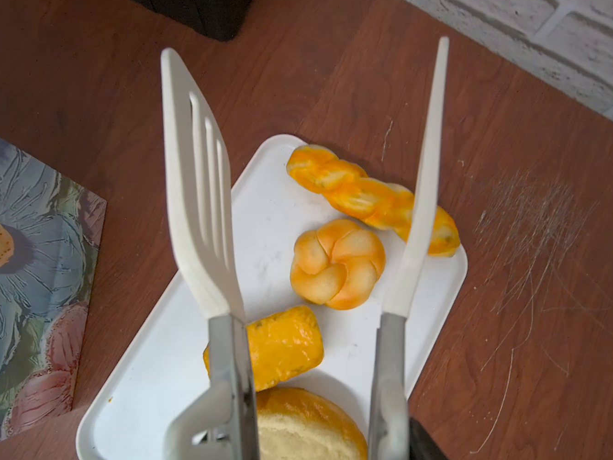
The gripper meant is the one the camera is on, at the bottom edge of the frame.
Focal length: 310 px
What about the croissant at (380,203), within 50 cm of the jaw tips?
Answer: Yes.
